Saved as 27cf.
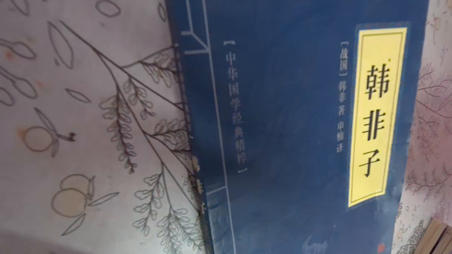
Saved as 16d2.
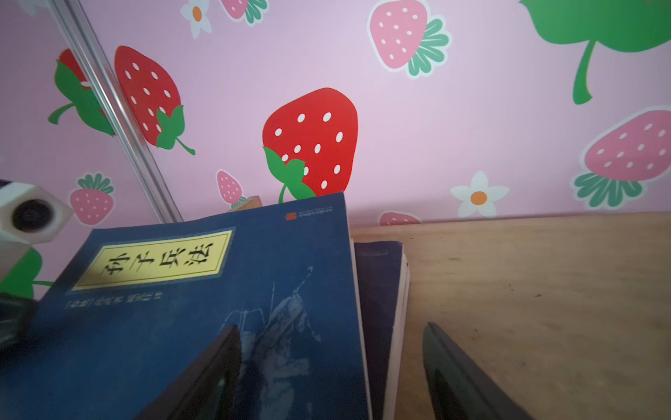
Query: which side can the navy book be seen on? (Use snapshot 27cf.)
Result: right
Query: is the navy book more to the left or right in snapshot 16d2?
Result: left
